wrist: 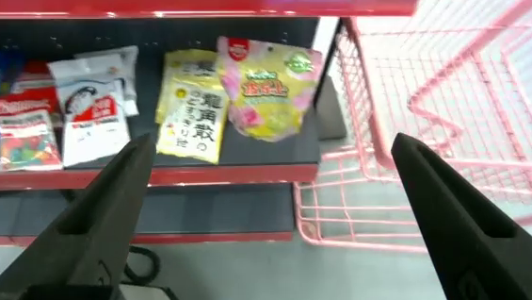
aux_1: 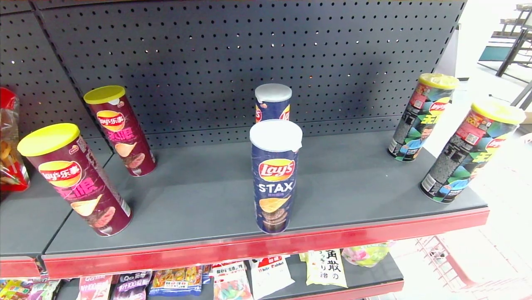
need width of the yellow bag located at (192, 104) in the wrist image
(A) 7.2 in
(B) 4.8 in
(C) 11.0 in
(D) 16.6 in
B
